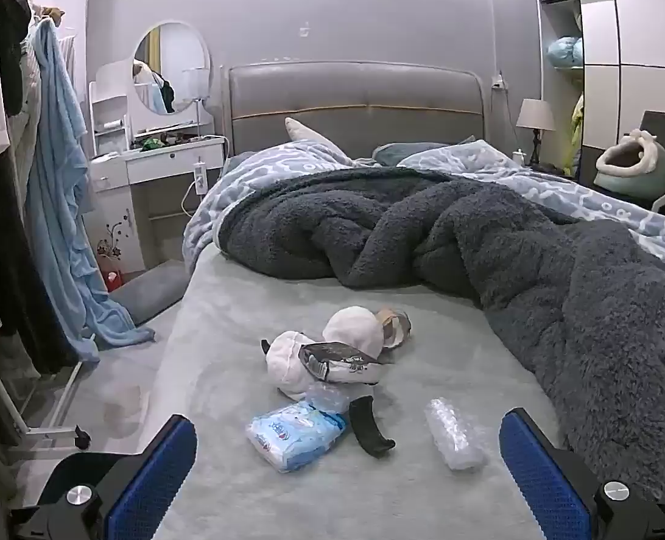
Am I right that point (114, 404) is closer to the camera than point (535, 383), or not? Yes or no? No.
Am I right that point (527, 244) is closer to the camera than point (264, 82), or not? Yes or no? Yes.
Am I right that point (603, 495) is closer to the camera than point (83, 438), or not? Yes or no? Yes.
